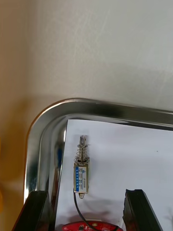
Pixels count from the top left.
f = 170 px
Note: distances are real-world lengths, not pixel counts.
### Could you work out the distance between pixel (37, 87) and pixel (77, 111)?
Around 47mm.

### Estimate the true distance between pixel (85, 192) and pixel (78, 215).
Around 49mm.

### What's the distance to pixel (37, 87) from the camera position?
Around 146mm.

